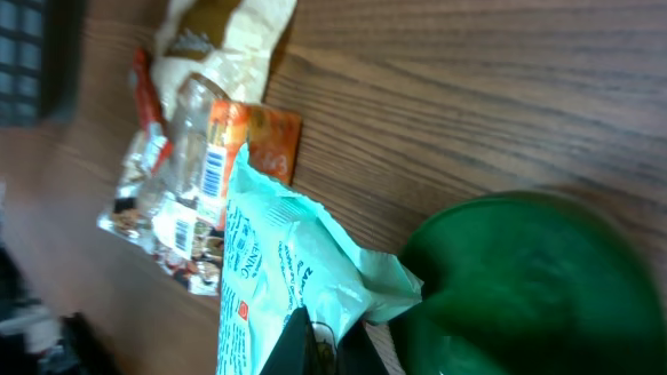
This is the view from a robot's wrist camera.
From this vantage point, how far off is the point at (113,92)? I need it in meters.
about 0.403 meters

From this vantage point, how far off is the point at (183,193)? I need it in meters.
about 0.274 meters

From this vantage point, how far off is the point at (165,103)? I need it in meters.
about 0.298 meters

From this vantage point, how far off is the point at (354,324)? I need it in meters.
about 0.078 meters

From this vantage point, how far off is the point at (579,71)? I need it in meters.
about 0.151 meters

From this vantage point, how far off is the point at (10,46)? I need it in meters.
about 0.395 meters

